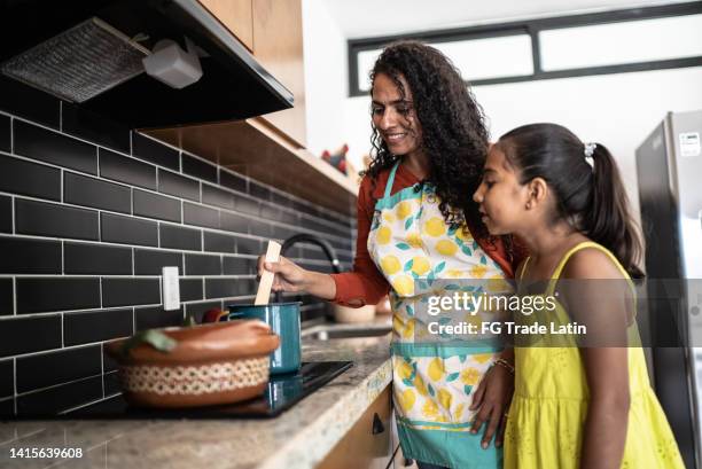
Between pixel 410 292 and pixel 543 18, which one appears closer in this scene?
pixel 410 292

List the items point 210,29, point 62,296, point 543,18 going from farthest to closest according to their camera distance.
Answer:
point 543,18 > point 62,296 > point 210,29

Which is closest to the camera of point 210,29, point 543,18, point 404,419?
point 210,29

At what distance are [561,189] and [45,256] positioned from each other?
34.7 inches

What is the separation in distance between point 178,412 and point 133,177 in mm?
638

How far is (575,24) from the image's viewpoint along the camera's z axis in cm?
363

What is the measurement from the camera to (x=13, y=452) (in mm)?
667

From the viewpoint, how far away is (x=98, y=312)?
110 cm

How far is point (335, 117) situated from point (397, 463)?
2.44 meters

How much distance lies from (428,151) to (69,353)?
77cm

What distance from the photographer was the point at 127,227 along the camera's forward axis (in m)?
1.20

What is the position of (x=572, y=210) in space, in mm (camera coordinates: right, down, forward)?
(393, -43, 1054)

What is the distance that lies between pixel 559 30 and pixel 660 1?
564 mm

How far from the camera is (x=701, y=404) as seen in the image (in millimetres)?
2318

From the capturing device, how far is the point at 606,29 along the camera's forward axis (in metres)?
3.59

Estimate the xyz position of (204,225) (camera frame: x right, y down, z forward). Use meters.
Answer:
(-0.38, -0.02, 1.54)

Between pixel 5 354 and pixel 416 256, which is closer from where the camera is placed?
pixel 5 354

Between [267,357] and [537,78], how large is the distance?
332 cm

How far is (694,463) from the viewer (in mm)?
2367

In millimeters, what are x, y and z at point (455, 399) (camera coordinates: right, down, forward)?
(200, 315, 1134)

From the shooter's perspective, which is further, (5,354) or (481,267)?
(481,267)

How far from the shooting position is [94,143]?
1112 mm

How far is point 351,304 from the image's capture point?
136 cm
